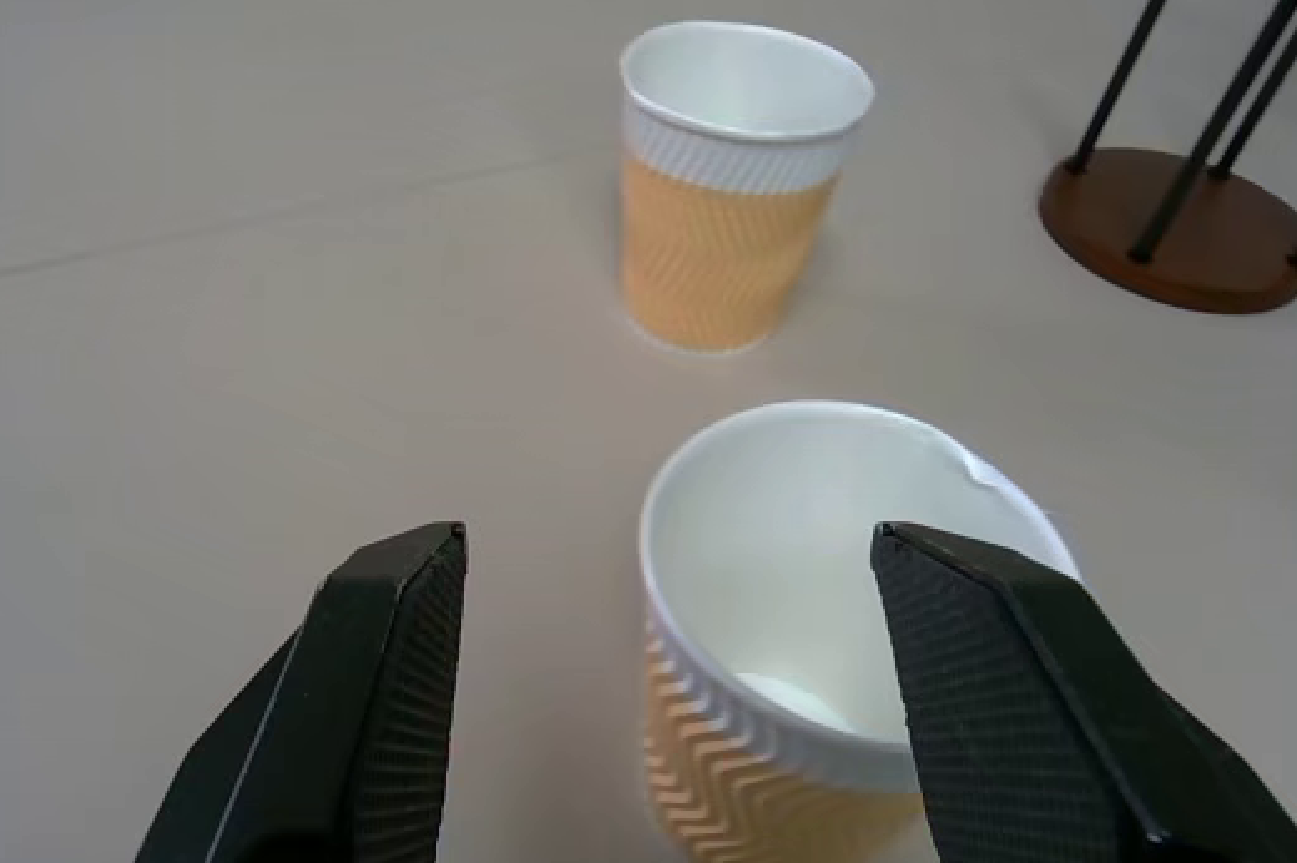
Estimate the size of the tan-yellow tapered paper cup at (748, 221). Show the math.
Actual span ≈ 10.0 cm
Edge pixels: (748, 26), (748, 342)
Span in pixels = 342 - 26 = 316 px
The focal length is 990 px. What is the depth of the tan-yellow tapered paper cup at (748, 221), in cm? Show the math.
Depth = focal length · actual span / span in pixels = 990 · 10.0 / 316 = 31.3 cm
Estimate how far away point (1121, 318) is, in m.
0.36
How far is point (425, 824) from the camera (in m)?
0.08
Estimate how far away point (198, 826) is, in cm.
6.3
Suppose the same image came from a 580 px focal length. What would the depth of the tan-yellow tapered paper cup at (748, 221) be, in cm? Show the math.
Depth = focal length · actual span / span in pixels = 580 · 10.0 / 316 = 18.4 cm
